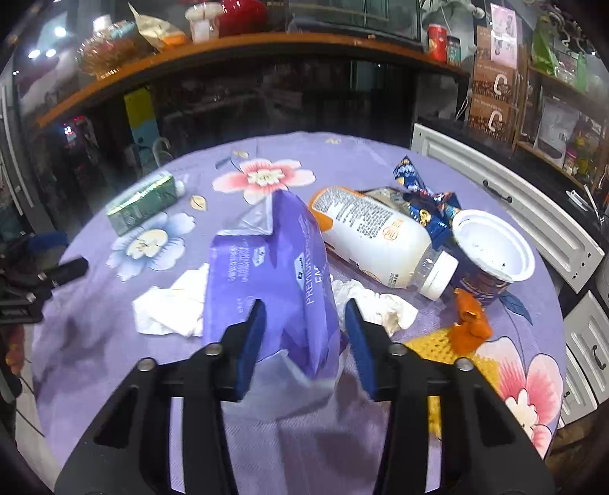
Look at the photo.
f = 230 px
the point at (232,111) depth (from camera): 131 cm.
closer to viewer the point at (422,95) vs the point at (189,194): The point at (189,194).
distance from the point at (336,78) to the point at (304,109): 52 cm.
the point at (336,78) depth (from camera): 154 cm.
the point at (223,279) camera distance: 18 cm.
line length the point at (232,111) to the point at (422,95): 119 cm.
